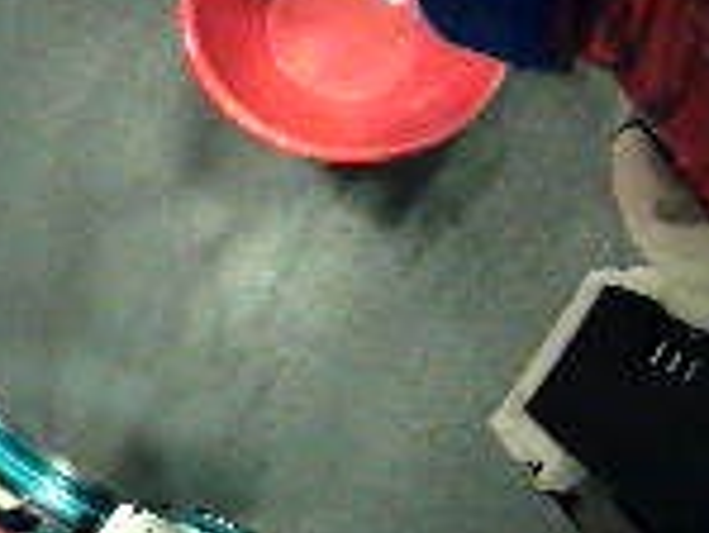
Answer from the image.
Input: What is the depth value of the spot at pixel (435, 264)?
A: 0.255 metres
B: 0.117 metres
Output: A: 0.255 metres
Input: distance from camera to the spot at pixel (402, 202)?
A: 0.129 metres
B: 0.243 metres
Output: B: 0.243 metres
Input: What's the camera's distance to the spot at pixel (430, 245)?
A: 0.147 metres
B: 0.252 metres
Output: B: 0.252 metres
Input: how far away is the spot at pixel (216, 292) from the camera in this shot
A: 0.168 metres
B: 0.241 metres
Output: B: 0.241 metres
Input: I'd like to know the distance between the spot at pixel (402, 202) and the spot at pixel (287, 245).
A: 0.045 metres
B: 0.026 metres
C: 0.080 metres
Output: C: 0.080 metres
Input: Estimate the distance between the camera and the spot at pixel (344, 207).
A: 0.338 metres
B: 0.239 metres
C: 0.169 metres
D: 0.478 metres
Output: B: 0.239 metres
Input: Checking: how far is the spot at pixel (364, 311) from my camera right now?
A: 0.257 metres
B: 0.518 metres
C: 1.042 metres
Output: A: 0.257 metres
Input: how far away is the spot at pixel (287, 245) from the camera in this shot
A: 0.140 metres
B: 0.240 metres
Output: B: 0.240 metres
